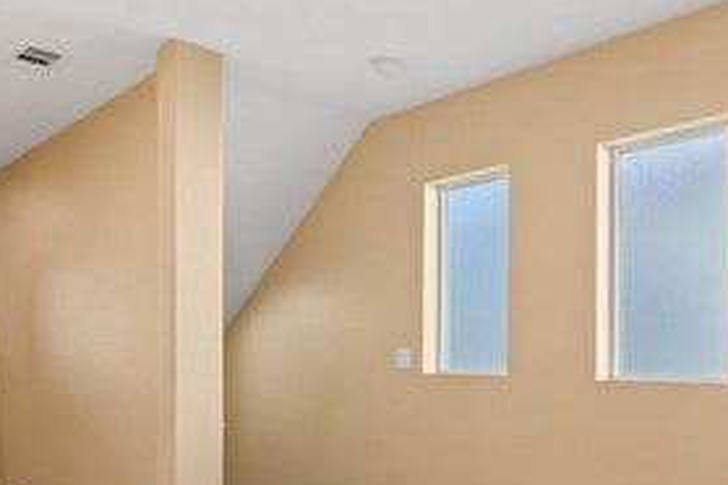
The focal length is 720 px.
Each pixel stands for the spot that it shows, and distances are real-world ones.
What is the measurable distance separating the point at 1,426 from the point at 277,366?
7.28 ft

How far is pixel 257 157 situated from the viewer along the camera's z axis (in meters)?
4.71

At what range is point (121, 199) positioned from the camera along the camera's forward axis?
4281 millimetres

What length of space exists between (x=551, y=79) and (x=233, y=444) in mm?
3714

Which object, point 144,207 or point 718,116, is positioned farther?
point 144,207

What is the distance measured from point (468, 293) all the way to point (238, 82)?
65.7 inches

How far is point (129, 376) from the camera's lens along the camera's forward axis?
4038mm

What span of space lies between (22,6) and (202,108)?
0.78m

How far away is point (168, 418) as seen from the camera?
3.40m

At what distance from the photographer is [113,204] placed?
4362 millimetres

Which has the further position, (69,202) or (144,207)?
(69,202)

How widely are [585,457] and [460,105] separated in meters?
2.04

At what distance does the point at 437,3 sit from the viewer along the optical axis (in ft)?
10.4

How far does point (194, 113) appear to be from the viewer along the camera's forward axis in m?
3.63

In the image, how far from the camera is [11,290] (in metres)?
5.70

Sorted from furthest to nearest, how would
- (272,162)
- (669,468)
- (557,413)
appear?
(272,162) → (557,413) → (669,468)

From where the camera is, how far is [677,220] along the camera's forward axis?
3.12 m

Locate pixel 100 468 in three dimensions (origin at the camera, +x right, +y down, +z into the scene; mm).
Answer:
(-1516, 1333, 4238)

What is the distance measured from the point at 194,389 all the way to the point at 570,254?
74.8 inches

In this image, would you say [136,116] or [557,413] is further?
[136,116]

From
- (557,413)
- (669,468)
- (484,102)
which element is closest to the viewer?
(669,468)

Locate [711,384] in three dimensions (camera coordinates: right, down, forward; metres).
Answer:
(1.44, 0.58, 2.78)

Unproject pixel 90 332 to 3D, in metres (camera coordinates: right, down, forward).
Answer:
(-1.61, 0.57, 4.50)
